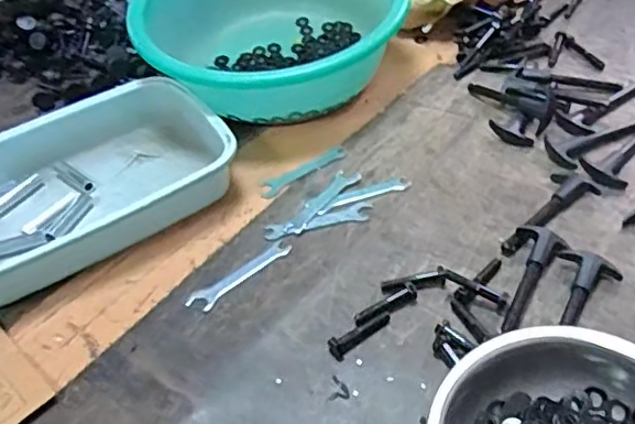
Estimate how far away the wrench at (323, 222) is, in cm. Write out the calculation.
Edge pixels: (265, 233), (368, 211)
Real size across the line of sight ≈ 10.9 cm
Apparent size = √((368 - 265)² + (233 - 211)²) = 105 px
Focal length ≈ 630 px
Distance from the camera = focal length · real size / apparent size = 630 · 10.9 / 105 = 65.4 cm
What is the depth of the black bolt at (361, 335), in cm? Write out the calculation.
Edge pixels: (333, 357), (388, 313)
Real size across the line of sight ≈ 6.1 cm
Apparent size = √((388 - 333)² + (357 - 313)²) = 70 px
Distance from the camera = focal length · real size / apparent size = 630 · 6.1 / 70 = 54.9 cm
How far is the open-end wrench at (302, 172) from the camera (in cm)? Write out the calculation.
Edge pixels: (261, 193), (345, 150)
Real size across the line of sight ≈ 10.7 cm
Apparent size = √((345 - 261)² + (193 - 150)²) = 94 px
Distance from the camera = focal length · real size / apparent size = 630 · 10.7 / 94 = 71.7 cm
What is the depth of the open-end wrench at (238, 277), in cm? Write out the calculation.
Edge pixels: (189, 307), (289, 244)
Real size across the line of sight ≈ 11.5 cm
Apparent size = √((289 - 189)² + (307 - 244)²) = 118 px
Distance from the camera = focal length · real size / apparent size = 630 · 11.5 / 118 = 61.4 cm
